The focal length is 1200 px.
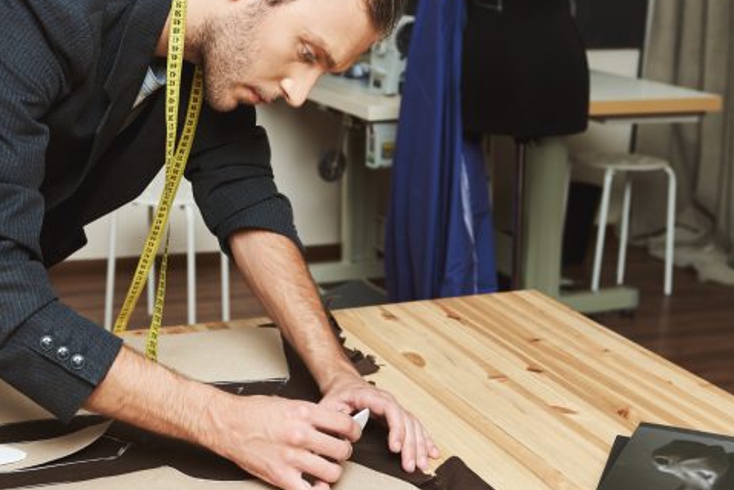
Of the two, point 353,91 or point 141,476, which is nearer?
point 141,476

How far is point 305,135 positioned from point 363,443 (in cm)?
341

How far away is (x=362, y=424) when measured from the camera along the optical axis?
1338 millimetres

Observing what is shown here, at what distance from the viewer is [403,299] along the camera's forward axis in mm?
3707

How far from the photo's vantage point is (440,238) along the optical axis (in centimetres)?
351

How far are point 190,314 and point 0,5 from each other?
233 centimetres

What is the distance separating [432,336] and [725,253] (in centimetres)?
339

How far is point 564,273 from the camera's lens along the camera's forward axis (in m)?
4.81

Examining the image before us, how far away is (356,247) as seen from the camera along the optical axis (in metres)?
4.49

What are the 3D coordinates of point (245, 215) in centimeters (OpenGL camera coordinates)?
(-17, 4, -165)

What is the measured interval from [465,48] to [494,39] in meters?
0.08

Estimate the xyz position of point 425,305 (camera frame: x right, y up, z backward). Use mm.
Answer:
(86, -90, -1834)

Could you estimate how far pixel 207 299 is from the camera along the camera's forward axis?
13.9 ft

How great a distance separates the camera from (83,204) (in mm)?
1627

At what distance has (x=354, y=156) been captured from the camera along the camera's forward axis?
436 centimetres

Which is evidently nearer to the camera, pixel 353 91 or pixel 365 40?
pixel 365 40

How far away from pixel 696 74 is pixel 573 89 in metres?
1.70

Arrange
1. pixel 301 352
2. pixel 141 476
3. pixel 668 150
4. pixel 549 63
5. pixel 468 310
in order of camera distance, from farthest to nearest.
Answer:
pixel 668 150 → pixel 549 63 → pixel 468 310 → pixel 301 352 → pixel 141 476

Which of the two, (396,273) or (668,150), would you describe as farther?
(668,150)

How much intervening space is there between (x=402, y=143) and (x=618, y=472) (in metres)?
2.27

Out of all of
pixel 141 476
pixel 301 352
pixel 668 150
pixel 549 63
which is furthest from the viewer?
pixel 668 150

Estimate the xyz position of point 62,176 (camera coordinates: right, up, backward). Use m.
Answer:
(-0.39, 0.09, -1.50)

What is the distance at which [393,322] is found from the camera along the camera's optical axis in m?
1.76
